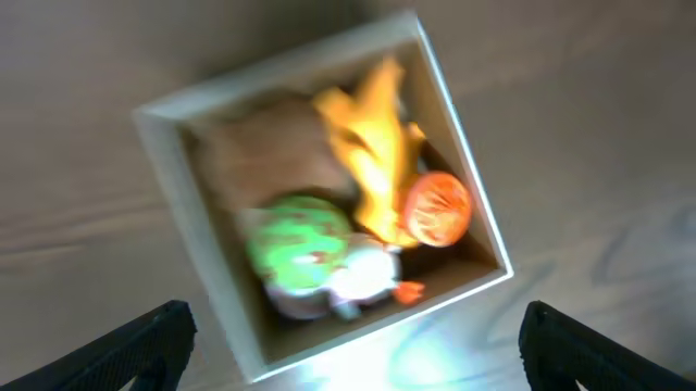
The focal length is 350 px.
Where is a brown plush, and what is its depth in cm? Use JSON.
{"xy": [266, 156], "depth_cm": 24.6}
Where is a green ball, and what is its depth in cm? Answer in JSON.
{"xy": [298, 244], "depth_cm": 22.9}
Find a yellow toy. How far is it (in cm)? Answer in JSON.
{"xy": [375, 147], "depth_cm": 26.6}
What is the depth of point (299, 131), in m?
0.252
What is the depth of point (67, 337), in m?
0.316
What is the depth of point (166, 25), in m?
0.321
